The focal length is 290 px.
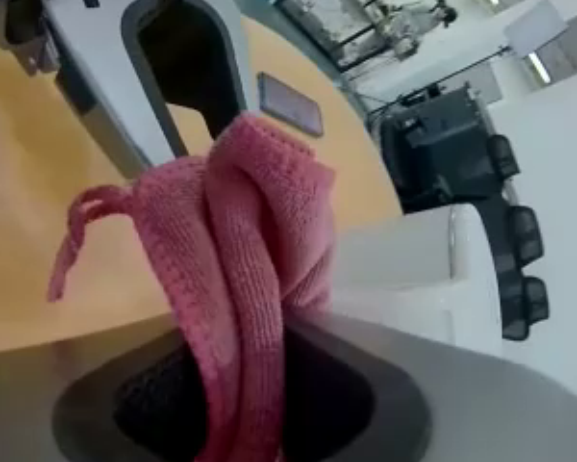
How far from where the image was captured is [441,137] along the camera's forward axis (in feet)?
7.560

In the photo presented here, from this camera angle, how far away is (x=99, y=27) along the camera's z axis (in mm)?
70

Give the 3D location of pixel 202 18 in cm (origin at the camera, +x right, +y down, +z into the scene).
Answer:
(-3.9, -10.0, 11.0)

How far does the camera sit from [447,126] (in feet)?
7.533

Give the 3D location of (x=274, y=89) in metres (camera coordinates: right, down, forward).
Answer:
(-0.022, -0.247, 0.472)

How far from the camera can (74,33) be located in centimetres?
6.5

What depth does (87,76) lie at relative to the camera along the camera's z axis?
0.073 m

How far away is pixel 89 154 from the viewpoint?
0.833 feet

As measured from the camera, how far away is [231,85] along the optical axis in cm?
13.1

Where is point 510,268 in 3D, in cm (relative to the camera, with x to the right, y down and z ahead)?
(133.6, 28.2, 161.8)

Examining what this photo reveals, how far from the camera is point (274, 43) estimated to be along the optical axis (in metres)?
0.517

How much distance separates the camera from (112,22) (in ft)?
0.239
